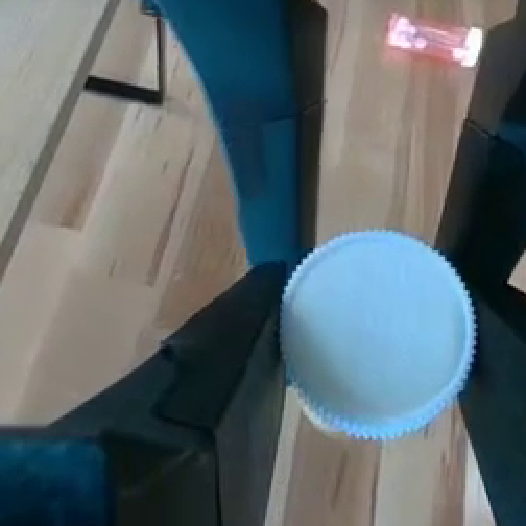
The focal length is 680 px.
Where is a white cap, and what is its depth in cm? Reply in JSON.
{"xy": [374, 328], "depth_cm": 9.0}
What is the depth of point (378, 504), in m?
0.33
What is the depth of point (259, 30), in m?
0.10
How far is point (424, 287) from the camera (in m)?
0.09
